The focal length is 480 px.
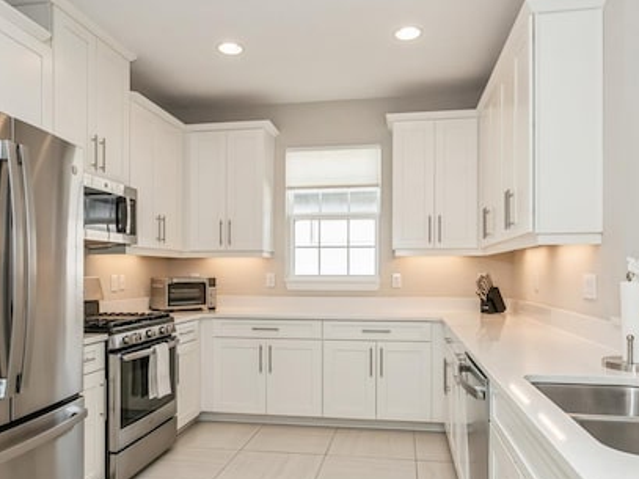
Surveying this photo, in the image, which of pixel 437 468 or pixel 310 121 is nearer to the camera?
pixel 437 468

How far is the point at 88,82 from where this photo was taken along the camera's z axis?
9.64 ft

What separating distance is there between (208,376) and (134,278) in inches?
39.5

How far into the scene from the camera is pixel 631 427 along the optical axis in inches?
47.6

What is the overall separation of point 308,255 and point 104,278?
5.69ft

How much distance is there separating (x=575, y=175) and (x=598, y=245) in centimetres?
36

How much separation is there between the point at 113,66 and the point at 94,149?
63 centimetres

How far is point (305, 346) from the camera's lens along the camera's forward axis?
12.4 feet

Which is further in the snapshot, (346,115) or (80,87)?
(346,115)

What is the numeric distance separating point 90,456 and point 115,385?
369 mm

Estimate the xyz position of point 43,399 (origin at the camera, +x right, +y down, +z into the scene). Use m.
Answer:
(-1.08, 0.63, 1.87)

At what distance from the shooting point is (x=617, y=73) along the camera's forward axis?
213 centimetres

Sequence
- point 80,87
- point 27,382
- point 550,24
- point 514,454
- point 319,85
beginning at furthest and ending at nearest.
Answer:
point 319,85 → point 80,87 → point 550,24 → point 27,382 → point 514,454

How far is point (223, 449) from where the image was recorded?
3.27 metres

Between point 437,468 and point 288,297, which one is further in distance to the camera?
point 288,297

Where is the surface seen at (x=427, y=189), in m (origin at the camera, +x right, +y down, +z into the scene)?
(0.89, -0.40, 3.97)

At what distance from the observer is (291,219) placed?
4.47 m

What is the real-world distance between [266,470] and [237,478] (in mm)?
196

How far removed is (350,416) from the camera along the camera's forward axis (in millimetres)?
3671

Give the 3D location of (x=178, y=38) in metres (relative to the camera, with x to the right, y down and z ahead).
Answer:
(-0.93, -1.31, 3.28)

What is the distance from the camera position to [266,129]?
4.26 meters

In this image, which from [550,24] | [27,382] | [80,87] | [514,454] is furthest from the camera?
[80,87]

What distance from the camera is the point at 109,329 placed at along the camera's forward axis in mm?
2640
